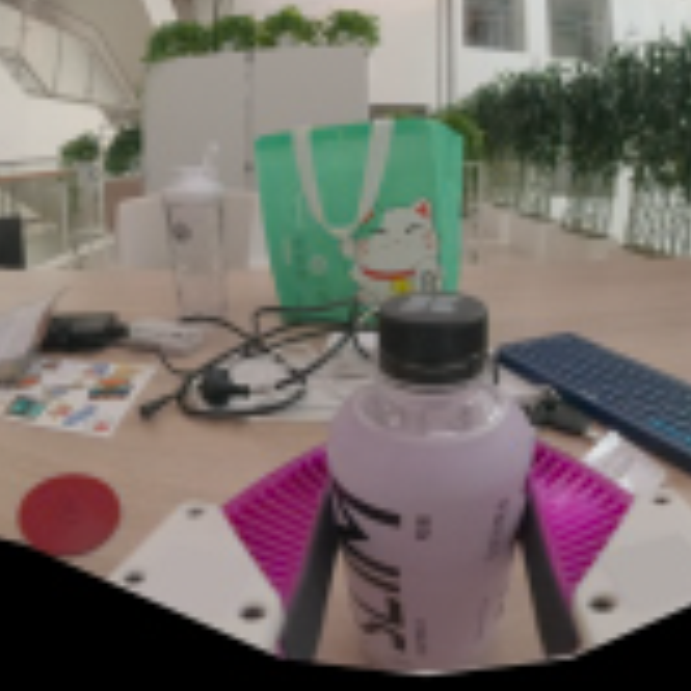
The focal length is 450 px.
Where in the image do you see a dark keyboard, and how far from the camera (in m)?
(631, 397), 0.349 m

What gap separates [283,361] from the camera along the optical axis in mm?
486

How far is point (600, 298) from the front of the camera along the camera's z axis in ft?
2.194

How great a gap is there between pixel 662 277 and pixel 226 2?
8.049 m

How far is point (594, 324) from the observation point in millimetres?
555

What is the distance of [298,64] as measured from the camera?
2.564m

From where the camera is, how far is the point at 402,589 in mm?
115

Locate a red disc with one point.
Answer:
[70, 506]

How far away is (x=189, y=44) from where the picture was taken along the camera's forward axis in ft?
8.368

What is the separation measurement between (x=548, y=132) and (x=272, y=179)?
153.29 inches

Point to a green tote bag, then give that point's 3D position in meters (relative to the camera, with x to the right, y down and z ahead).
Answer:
[361, 210], at (0.017, -0.164, 0.539)

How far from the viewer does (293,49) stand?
252.4 centimetres

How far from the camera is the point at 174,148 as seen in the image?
9.027 feet

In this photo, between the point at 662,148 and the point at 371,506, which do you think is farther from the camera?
the point at 662,148

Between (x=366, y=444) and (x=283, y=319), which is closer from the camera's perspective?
(x=366, y=444)

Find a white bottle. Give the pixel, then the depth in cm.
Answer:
[428, 506], 10.0 cm

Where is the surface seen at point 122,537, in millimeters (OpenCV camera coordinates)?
(-150, 131, 247)

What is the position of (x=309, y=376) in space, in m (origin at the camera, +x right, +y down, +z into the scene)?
(-0.037, 0.032, 0.455)

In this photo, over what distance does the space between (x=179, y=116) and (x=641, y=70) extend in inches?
125.46

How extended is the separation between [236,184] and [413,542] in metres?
3.061

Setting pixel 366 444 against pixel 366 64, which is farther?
pixel 366 64
